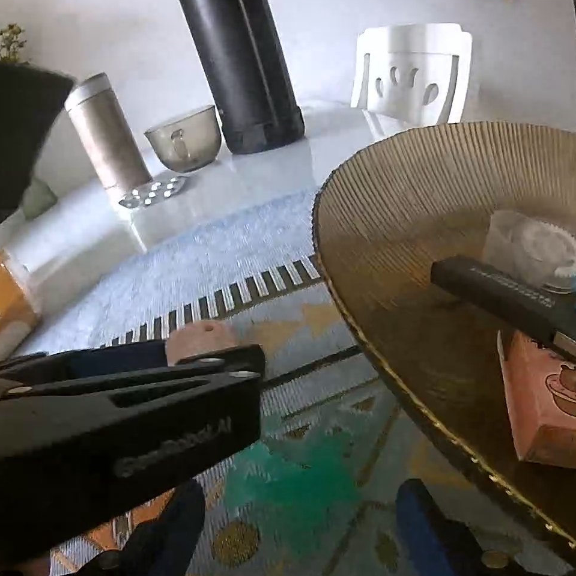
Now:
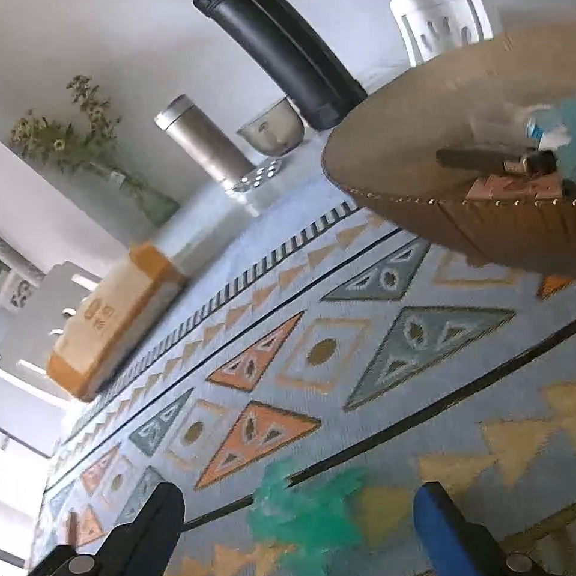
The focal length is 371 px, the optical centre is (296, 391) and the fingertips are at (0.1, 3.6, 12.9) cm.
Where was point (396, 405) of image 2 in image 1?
out of view
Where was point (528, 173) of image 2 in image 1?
out of view
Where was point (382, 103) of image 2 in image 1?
[382, 162]
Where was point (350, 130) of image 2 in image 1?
[342, 189]
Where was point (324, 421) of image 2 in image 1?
out of view
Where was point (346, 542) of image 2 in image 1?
out of view
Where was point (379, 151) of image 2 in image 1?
[366, 230]
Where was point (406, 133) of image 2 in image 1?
[402, 215]
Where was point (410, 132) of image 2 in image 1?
[407, 215]
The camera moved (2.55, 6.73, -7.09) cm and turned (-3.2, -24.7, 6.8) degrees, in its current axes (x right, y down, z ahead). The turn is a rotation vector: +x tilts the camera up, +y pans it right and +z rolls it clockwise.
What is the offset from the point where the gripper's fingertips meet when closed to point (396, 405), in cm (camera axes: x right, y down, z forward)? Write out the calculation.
Same point in image 1: out of view, so can't triangulate
Depth ≈ 14.8 cm
Right of the camera = (x - centre x) · depth / focal length = (396 - 296) · 14.8 / 371 = 4.0 cm
Down from the camera = (y - centre y) · depth / focal length = (405 - 391) · 14.8 / 371 = 0.6 cm
From the fingertips = (right, down, depth) - fingertips = (4.0, 0.6, 14.8) - (0.1, 3.6, 12.9) = (3.9, -3.0, 1.9) cm
Is that point where the fingertips would close? no
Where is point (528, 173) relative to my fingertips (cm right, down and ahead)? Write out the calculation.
Same point in image 1: out of view, so can't triangulate
Depth ≈ 12.3 cm
Right of the camera ≈ 10.6 cm
Down from the camera ≈ -10.0 cm
From the fingertips = (right, down, depth) - fingertips = (10.6, -10.0, 12.3) - (0.1, 3.6, 12.9) = (10.5, -13.6, -0.6) cm
Is that point where the fingertips would close? no
